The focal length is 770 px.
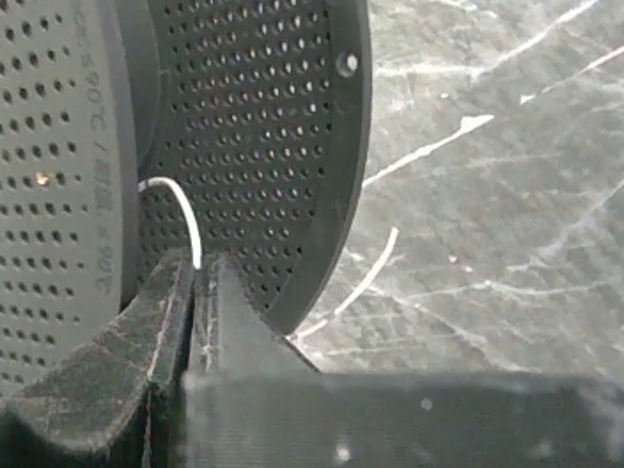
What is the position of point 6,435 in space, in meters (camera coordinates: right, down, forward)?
(-0.014, 0.009, 0.036)

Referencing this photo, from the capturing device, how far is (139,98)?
0.597 feet

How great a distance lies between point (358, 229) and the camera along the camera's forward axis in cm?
48.4

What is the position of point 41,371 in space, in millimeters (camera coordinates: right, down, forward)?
(-50, 25, 141)

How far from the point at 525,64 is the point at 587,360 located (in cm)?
19.2

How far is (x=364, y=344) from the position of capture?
0.459 metres

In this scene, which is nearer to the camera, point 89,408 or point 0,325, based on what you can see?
point 89,408

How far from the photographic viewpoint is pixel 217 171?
18.5 centimetres

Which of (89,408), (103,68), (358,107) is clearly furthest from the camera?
(358,107)

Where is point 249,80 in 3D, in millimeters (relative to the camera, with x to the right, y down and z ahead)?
(-14, -35, 172)

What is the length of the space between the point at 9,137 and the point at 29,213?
0.53 inches

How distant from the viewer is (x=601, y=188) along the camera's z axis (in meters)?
0.474

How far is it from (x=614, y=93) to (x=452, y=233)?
0.137m

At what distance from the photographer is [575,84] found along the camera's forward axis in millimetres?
500

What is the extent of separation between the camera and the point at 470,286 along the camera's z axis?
463 mm

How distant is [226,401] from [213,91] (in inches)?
5.96

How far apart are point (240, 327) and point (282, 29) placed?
8.4cm

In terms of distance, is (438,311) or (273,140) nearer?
(273,140)

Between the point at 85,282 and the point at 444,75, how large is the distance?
0.423 m

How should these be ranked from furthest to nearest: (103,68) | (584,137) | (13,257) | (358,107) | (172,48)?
(584,137) → (172,48) → (358,107) → (13,257) → (103,68)

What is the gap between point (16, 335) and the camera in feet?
0.466

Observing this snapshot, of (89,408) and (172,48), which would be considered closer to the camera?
(89,408)

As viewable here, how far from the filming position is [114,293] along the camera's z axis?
0.123 m
